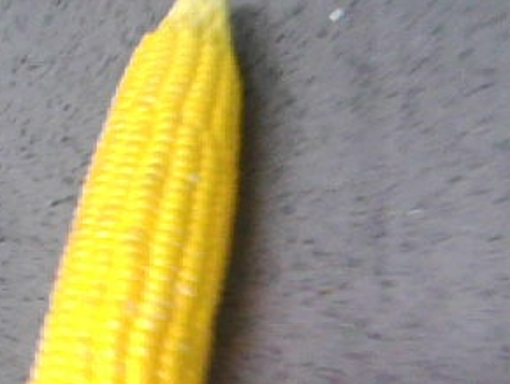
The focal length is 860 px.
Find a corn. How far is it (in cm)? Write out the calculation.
Location: (118, 376)
Endpoints: (71, 231), (224, 266)
Size in pixels = √((224 - 71)² + (266 - 231)²) = 157 px
Real size ≈ 4.6 cm
Distance from the camera = focal length · real size / size in pixels = 860 · 4.6 / 157 = 25.2 cm
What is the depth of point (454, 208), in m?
0.28
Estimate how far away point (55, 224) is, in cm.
30.7
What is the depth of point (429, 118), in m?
0.30
